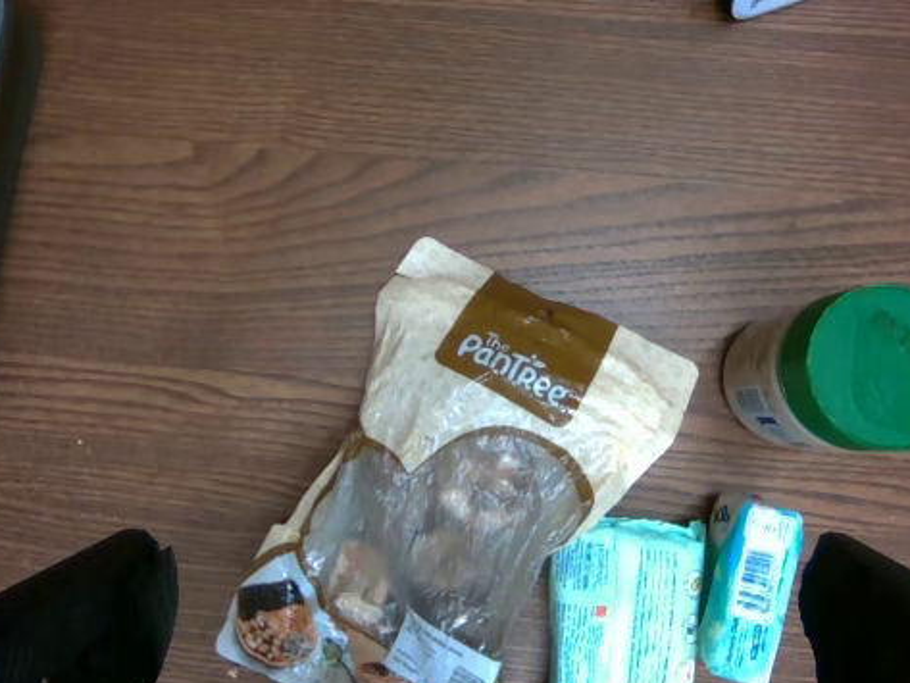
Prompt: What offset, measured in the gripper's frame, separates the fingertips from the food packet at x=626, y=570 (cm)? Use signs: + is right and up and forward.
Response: +7.4, -14.7, +14.3

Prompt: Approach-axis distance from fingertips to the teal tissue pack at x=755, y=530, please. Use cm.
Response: 13.6

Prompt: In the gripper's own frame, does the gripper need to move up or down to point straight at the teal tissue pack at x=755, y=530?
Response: down

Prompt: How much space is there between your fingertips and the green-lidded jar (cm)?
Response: 20.9

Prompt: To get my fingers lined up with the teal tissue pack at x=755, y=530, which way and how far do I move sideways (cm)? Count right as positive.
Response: +12.4

